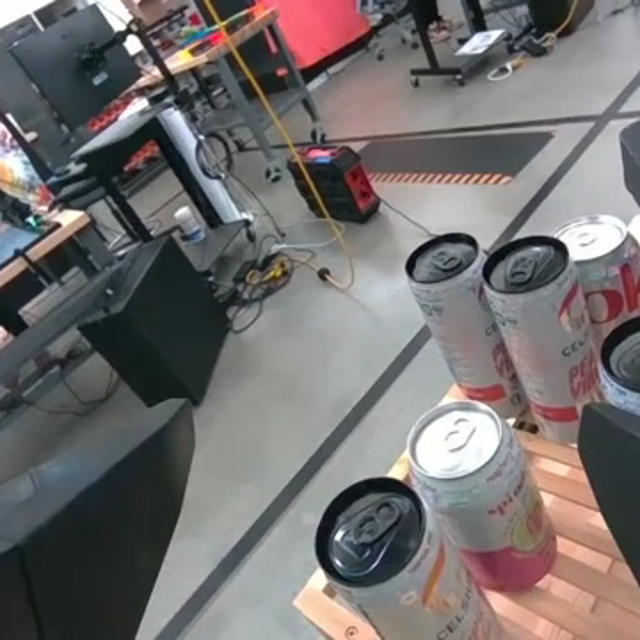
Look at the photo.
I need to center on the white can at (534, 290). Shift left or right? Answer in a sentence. To grasp the white can at (534, 290), the jaws have to slide right.
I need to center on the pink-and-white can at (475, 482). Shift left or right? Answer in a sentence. To grasp the pink-and-white can at (475, 482), the jaws have to slide right.
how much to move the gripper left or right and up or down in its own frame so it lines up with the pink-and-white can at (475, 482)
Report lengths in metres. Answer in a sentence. In gripper coordinates, pointing the fingers straight at the pink-and-white can at (475, 482) calls for a shift of 0.062 m to the right and 0.124 m down.
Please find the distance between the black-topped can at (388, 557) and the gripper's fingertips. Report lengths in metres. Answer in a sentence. The black-topped can at (388, 557) lies roughly 0.159 m from the fingertips.
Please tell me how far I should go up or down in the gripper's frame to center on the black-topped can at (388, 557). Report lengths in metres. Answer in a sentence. The up/down offset of the black-topped can at (388, 557) from the tool axis, in the gripper's own frame, is 0.122 m down.
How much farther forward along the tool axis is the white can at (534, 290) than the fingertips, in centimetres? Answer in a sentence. In the pointing direction, the distance still to close between the jaws and the white can at (534, 290) is 22.9 cm.
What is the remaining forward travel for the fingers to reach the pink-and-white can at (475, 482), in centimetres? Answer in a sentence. Along the tool axis, the pink-and-white can at (475, 482) sits beyond the tool tip by 15.8 cm.
